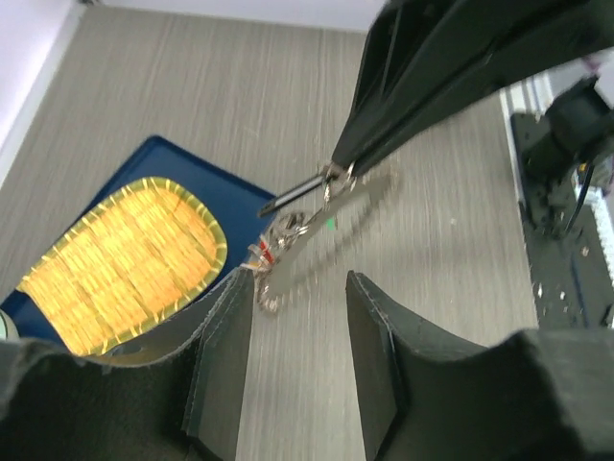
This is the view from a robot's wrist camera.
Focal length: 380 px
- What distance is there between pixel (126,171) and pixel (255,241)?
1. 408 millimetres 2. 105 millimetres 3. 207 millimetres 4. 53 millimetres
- 3
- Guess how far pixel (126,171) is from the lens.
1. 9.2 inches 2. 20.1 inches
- 2
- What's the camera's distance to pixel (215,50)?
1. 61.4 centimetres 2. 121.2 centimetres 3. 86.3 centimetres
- 1
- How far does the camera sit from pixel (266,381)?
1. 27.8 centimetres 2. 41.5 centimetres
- 2
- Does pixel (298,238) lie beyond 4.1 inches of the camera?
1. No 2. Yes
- 2
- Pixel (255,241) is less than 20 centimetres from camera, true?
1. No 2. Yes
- 1
